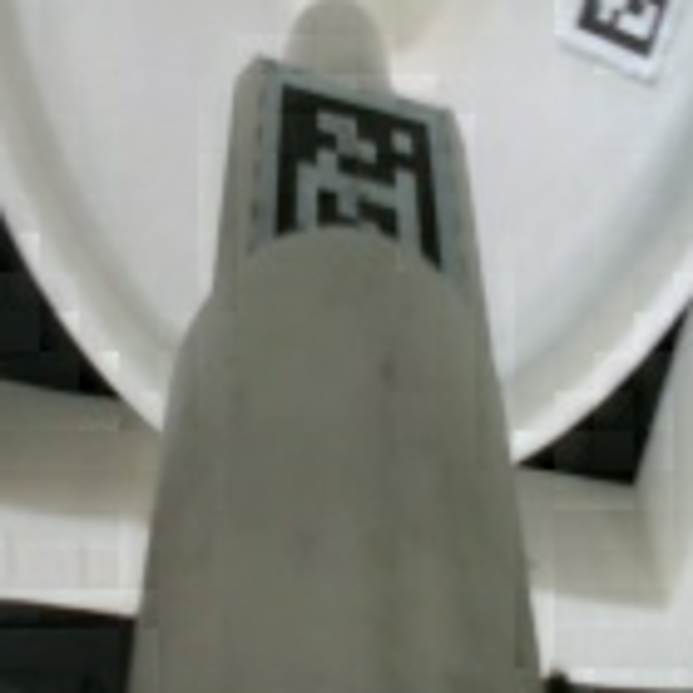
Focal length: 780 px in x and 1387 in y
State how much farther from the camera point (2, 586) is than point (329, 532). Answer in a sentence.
That's about 14.5 cm.

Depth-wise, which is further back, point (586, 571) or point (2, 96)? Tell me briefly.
Point (586, 571), by depth.

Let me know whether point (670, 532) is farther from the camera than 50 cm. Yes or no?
No.

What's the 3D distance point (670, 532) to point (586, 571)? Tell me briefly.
Estimated: 2.5 cm.

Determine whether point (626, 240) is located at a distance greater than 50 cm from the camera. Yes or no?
No.

